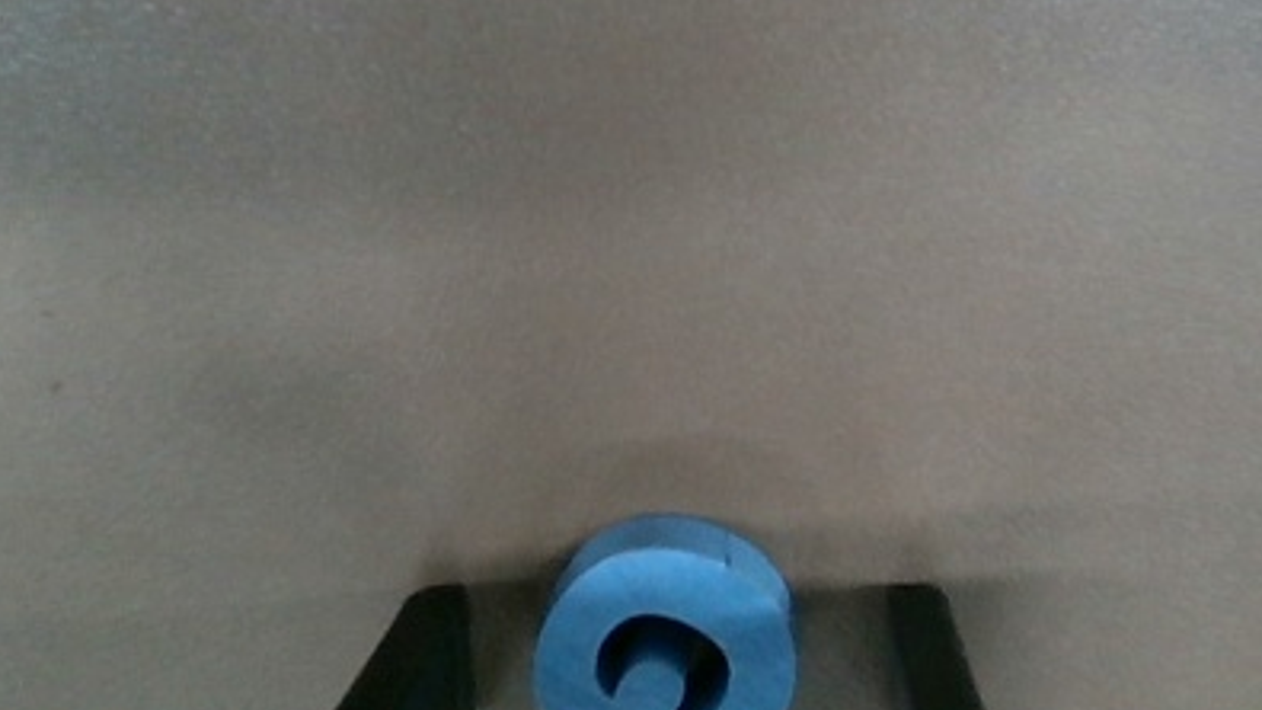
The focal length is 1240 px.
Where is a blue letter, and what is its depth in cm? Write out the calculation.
Position in the image: (659, 650)
Opposite edges: (545, 615), (796, 680)
Apparent size = √((796 − 545)² + (680 − 615)²) = 259 px
Actual size ≈ 3.0 cm
Distance = focal length × actual size / apparent size = 1240 × 3.0 / 259 = 14.4 cm
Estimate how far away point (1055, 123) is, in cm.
14.0
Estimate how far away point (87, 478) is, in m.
0.149
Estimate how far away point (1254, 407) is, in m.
0.147
